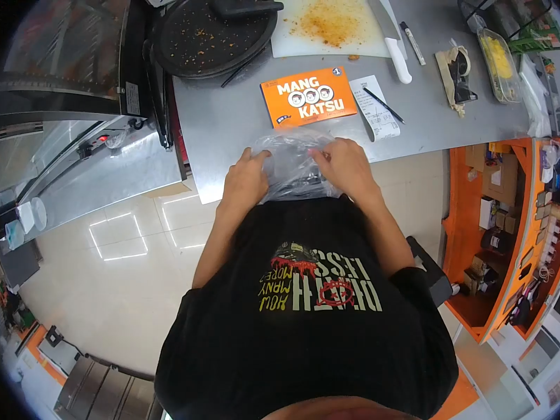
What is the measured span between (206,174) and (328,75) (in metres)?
0.347

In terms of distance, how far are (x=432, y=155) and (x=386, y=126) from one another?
1.233 meters

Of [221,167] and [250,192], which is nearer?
[250,192]

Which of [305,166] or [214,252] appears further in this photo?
[305,166]

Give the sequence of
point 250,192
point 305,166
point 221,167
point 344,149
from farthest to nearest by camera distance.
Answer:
point 221,167 > point 305,166 > point 250,192 > point 344,149

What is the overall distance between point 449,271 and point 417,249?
2.151 ft

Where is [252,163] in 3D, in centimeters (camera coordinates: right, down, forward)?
(-4.9, -8.0, 36.8)

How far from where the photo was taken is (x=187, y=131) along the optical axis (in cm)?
45.5

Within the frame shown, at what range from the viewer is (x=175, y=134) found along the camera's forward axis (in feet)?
1.495

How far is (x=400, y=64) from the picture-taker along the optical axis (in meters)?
0.369

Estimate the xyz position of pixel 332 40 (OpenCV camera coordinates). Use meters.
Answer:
(0.114, -0.399, 0.378)

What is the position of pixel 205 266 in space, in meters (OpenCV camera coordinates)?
(-0.137, 0.102, 0.368)

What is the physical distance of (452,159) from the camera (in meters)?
1.161

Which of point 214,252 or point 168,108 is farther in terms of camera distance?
point 168,108

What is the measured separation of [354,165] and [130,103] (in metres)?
0.476

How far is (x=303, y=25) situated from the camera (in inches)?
14.50

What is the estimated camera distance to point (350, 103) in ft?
1.257

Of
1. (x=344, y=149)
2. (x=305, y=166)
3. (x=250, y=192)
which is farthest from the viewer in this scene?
(x=305, y=166)

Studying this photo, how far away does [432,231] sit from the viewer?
57.95 inches

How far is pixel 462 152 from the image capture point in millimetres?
1106

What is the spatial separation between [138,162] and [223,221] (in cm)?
34.1

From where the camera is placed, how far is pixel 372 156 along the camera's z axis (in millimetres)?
488

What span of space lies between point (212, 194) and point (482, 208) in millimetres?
2049
